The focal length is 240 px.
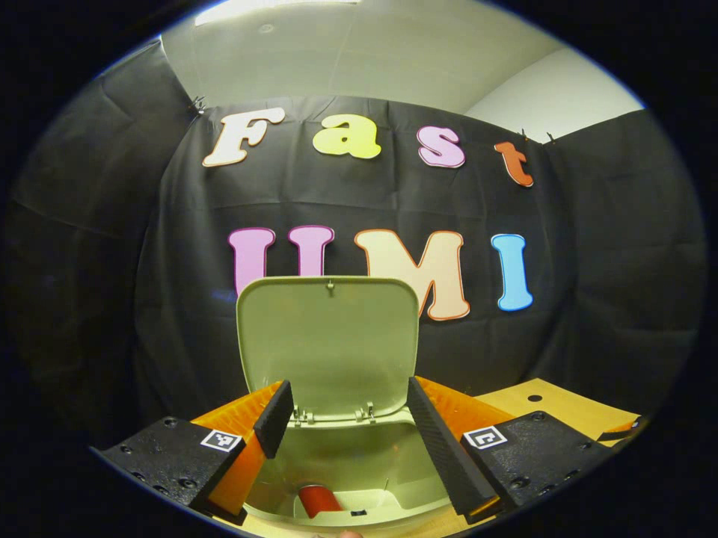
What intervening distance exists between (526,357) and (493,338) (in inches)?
8.55

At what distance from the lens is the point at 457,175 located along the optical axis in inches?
28.09

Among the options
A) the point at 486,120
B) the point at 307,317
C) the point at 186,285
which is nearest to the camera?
the point at 307,317

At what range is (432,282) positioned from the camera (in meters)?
0.641

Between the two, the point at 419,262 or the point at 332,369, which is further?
the point at 419,262

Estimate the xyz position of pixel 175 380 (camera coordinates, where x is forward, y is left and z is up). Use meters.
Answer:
(0.534, 0.607, -0.422)

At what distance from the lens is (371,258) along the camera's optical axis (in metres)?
0.624

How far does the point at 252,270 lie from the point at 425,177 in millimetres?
612

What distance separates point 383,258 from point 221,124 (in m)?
0.831

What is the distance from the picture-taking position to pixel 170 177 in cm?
58.5

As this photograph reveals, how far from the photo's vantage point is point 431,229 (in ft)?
2.180

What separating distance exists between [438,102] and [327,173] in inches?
73.23

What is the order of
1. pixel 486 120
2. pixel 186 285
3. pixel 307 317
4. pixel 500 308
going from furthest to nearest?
1. pixel 486 120
2. pixel 500 308
3. pixel 186 285
4. pixel 307 317

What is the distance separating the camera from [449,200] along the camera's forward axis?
2.270ft

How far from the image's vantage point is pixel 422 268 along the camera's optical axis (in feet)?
2.104

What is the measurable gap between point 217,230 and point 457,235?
70.5cm

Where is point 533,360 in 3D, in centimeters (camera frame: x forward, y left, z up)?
(66.4, -66.7, -38.7)

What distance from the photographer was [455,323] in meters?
0.641

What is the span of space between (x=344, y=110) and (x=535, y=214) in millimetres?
856

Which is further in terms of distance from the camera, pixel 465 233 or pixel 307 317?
pixel 465 233

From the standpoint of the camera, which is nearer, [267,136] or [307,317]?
[307,317]

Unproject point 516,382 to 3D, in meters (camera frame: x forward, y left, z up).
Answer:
(0.655, -0.596, -0.478)

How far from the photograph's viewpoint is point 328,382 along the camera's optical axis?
208mm
